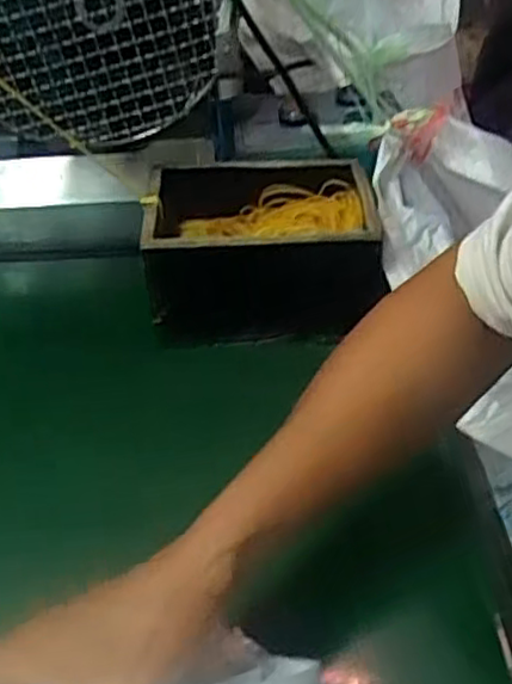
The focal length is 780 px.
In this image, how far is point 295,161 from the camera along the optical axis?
24.62 inches

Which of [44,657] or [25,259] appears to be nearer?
[44,657]

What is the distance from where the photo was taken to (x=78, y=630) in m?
0.337

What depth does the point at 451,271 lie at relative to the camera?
408 millimetres

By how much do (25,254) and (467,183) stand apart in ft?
1.256

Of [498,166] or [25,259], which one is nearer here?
[498,166]

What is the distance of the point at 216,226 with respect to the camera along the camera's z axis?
62.1 centimetres

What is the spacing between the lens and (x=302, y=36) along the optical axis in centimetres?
66.4

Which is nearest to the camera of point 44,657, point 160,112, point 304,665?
point 44,657

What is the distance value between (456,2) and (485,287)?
417 millimetres

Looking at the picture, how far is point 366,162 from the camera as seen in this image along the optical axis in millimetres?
627

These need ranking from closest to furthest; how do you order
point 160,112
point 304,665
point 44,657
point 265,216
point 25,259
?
point 44,657, point 304,665, point 160,112, point 265,216, point 25,259

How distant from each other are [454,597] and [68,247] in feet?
1.433

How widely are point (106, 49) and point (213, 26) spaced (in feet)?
0.243

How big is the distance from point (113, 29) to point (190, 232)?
156mm

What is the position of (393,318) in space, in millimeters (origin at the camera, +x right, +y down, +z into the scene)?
(71, -12, 404)

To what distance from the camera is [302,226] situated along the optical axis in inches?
24.18

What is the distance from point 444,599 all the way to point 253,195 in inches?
13.15

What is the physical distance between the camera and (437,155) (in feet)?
1.983

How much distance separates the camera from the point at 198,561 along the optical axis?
352mm

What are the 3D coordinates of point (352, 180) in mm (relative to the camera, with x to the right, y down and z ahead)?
(77, -129, 629)

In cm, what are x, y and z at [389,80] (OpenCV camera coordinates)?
(10.9, -21.3, 64.3)

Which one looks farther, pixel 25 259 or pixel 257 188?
pixel 25 259
